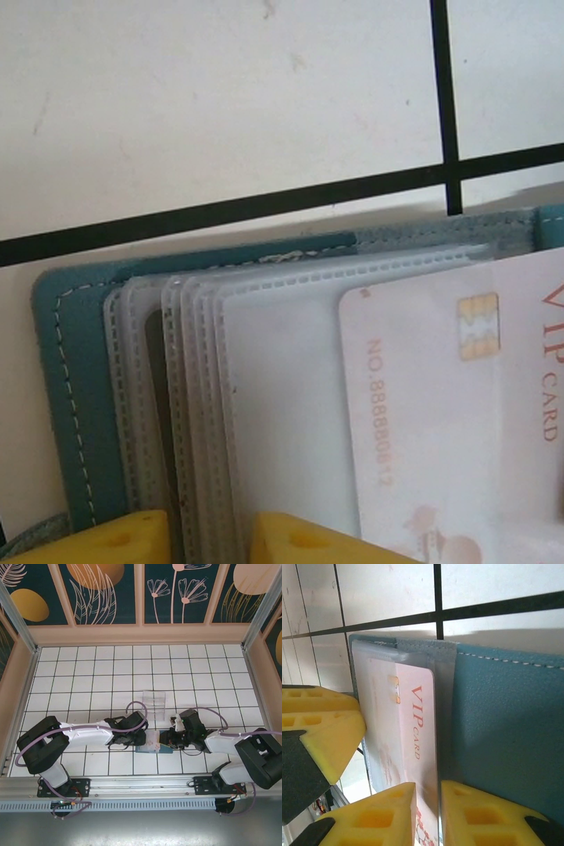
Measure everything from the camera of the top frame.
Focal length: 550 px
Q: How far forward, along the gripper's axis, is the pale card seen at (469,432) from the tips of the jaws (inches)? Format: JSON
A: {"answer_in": 0.6}
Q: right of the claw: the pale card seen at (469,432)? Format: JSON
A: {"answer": true}
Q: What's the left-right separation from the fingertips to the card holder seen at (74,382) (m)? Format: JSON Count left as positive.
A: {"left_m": 0.022}
